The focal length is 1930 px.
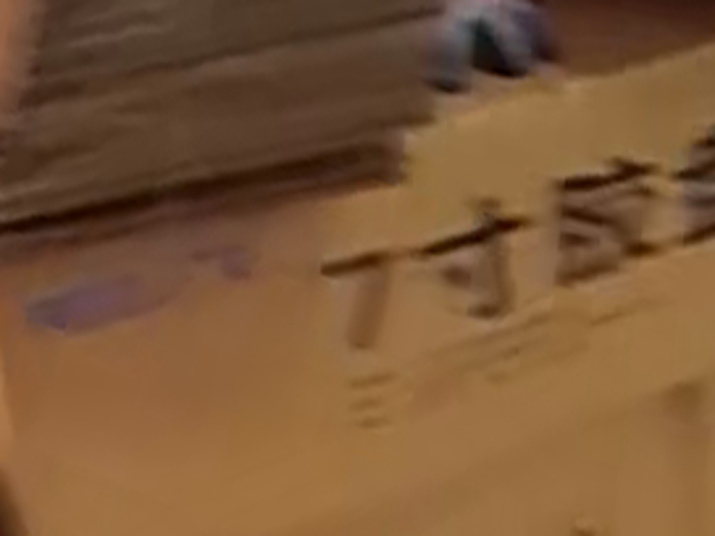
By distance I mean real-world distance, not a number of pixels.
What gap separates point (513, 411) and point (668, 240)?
0.136m

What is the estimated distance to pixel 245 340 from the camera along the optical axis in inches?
38.21

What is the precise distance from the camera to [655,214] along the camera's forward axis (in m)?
1.073

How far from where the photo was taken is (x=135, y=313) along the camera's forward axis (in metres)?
0.928

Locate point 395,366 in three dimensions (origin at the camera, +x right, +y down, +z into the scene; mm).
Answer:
(21, 52, 1031)

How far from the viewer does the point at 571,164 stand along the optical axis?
40.17 inches

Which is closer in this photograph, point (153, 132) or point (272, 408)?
point (153, 132)

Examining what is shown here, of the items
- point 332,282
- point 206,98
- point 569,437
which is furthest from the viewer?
point 569,437

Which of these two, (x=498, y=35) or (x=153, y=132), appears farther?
(x=498, y=35)

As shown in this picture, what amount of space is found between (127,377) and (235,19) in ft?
0.592

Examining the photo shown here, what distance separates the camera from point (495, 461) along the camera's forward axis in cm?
107.6

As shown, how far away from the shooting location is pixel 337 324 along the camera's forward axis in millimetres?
1001

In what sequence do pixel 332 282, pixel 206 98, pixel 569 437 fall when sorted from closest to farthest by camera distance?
pixel 206 98
pixel 332 282
pixel 569 437

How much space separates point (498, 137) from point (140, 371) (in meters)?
0.212

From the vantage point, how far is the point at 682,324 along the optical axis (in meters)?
1.079

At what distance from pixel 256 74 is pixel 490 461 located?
0.293 metres

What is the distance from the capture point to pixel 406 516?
1074 mm

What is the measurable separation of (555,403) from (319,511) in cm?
14.3

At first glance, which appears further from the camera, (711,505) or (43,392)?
(711,505)

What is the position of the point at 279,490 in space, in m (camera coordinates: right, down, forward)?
(-0.040, 0.117, 1.029)

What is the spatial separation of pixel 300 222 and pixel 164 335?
0.278ft

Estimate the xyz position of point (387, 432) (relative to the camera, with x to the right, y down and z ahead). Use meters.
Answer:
(0.017, 0.089, 1.049)

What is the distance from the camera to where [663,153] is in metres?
1.047
